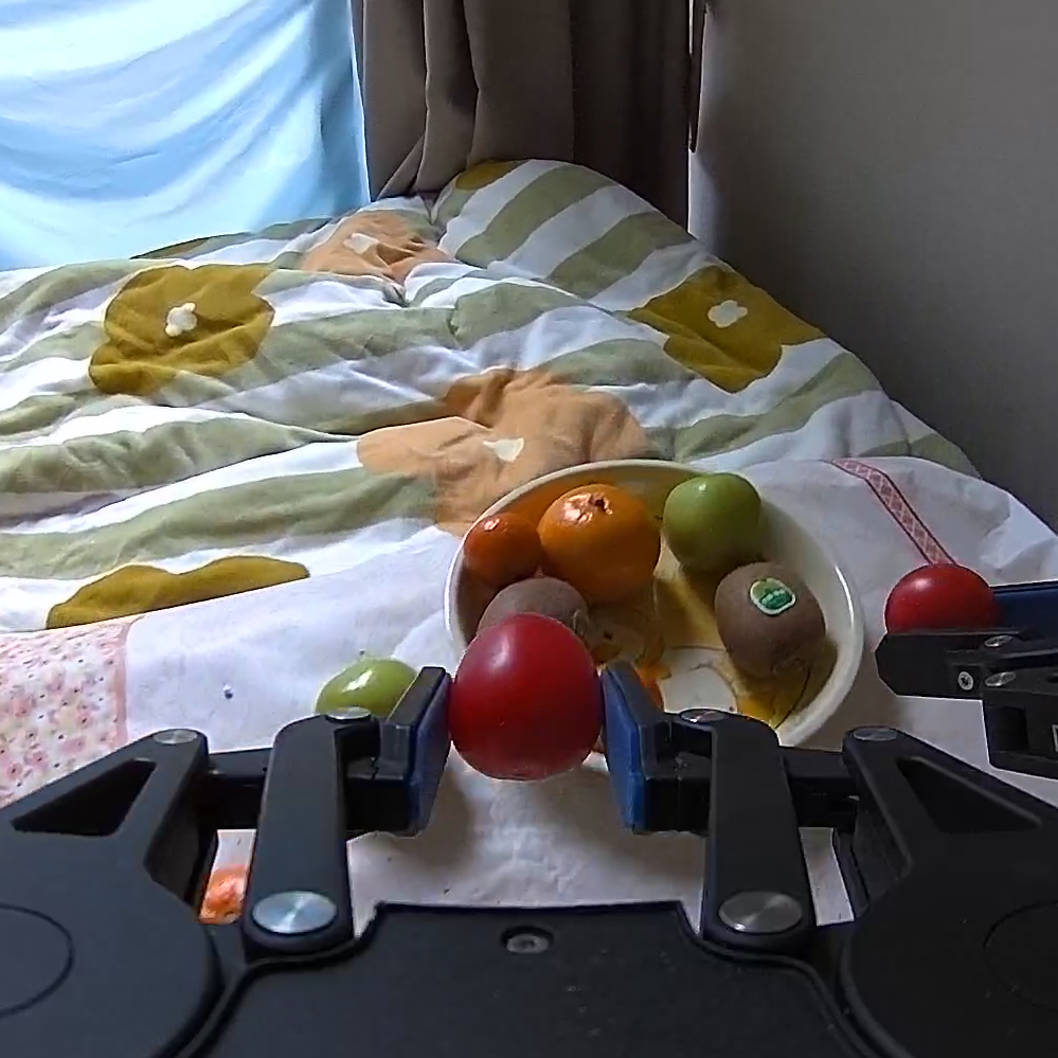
Query: The green sticker at (772, 595) is not as close as the small red tomato at (525, 710) to which side edge of the photo, left or right?
Result: left
Query: Is a rightward move in the image the correct choice for getting from the small red tomato at (525, 710) to the green apple at (713, 514)?
Result: yes
Query: In a camera coordinate system whose z axis points into the scene, would the green apple at (713, 514) sit at a higher z than the small red tomato at (525, 710)?
Result: yes
Query: A laser rangefinder at the camera fires one pulse that strikes both the small red tomato at (525, 710) and the green apple at (713, 514). Does the reflection off the small red tomato at (525, 710) come back earlier?
Result: yes
